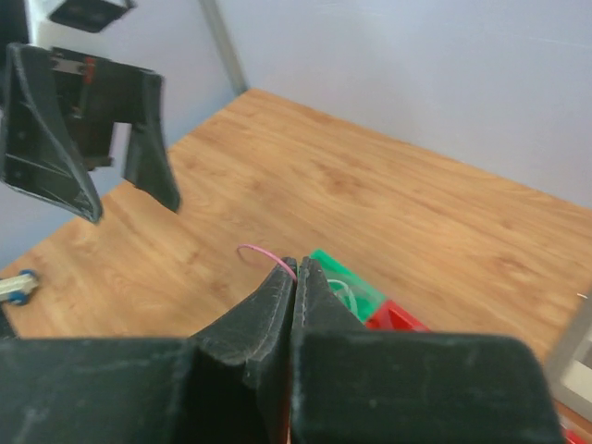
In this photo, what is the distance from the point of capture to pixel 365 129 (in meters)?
0.802

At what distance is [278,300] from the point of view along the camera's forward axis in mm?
98

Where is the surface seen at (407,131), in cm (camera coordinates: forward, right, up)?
(72.9, 20.8, 16.8)

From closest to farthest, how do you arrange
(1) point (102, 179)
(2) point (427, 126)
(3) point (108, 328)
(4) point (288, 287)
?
(4) point (288, 287) < (3) point (108, 328) < (2) point (427, 126) < (1) point (102, 179)

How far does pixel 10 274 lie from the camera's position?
2.549ft

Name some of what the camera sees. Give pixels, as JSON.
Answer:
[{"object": "pink strand", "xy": [257, 249]}]

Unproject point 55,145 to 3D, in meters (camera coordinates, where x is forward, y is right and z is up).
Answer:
(0.275, -0.163, 0.052)

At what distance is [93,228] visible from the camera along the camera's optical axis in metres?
0.805

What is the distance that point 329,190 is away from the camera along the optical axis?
2.351ft

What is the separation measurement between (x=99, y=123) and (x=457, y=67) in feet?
1.596

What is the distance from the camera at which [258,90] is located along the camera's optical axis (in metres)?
1.004

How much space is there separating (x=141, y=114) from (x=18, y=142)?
0.096 meters

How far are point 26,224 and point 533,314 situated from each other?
926 millimetres

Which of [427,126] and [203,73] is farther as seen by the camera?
[203,73]

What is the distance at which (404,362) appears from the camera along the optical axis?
0.104ft

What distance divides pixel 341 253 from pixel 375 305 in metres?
0.166

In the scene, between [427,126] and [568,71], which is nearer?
[568,71]

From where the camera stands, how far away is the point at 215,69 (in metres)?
0.976
